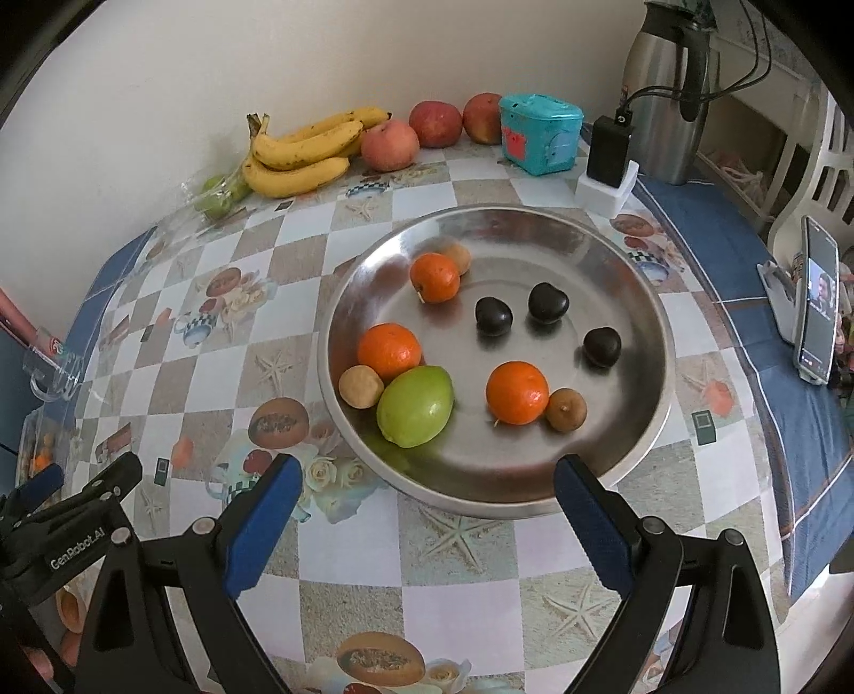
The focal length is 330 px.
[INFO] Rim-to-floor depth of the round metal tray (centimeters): 3.2
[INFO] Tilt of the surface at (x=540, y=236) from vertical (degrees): 36
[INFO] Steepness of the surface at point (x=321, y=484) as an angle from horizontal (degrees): 0
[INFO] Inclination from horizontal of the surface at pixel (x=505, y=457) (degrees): 3
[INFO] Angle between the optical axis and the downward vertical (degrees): 32
